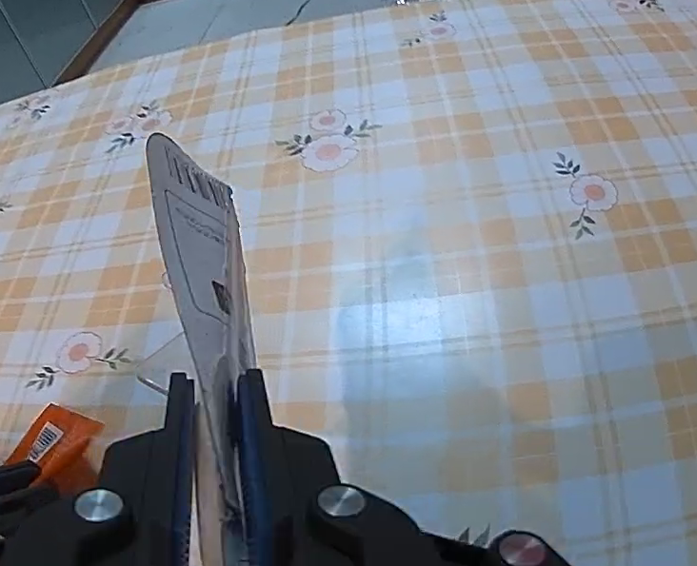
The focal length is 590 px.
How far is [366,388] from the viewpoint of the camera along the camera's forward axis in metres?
0.277

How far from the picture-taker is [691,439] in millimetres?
227

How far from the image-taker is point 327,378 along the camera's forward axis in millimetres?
284

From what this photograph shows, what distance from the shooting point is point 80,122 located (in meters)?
0.500

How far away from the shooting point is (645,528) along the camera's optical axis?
0.208m

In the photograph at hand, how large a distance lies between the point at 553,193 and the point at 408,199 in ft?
0.292

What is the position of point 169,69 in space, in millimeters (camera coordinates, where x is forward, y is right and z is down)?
(524, -169, -208)

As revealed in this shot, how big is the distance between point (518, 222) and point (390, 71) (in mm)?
188

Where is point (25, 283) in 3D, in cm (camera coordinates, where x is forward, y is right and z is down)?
(36.7, -22.5, 0.3)

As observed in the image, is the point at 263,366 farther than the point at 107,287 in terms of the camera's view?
No

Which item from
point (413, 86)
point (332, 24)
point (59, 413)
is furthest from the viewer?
point (332, 24)

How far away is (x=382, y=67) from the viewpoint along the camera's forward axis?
0.449m

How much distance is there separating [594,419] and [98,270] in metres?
0.308

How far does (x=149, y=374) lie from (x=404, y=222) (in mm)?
167

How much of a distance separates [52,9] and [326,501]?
6.083ft

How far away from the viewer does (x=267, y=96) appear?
0.454 m

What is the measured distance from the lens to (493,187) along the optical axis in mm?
343

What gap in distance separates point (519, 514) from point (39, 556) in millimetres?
208

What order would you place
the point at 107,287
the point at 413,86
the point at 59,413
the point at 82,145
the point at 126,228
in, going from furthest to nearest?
the point at 82,145 → the point at 413,86 → the point at 126,228 → the point at 107,287 → the point at 59,413

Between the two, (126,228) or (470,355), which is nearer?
(470,355)

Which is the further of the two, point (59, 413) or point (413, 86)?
point (413, 86)

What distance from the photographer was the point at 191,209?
0.123m

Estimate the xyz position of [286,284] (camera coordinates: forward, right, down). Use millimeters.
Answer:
(326, -35, 1)
